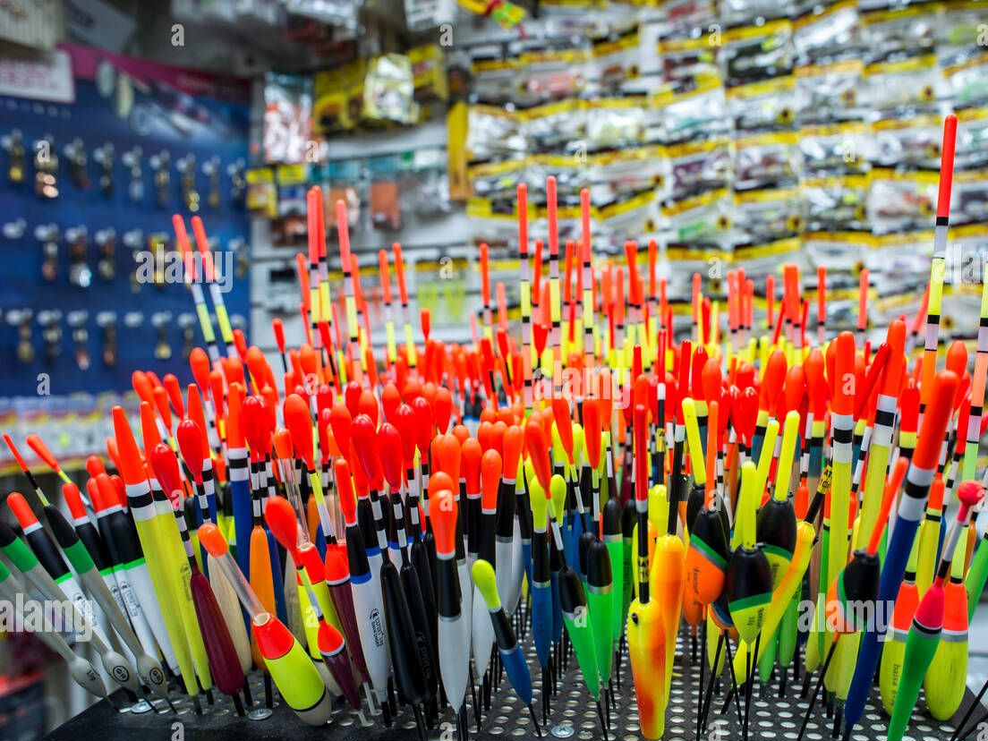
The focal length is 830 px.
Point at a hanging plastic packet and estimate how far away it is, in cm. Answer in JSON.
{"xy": [286, 117], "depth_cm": 153.0}
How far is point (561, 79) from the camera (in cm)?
142.9
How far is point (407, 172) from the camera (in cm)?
151.5
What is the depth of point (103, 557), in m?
0.51
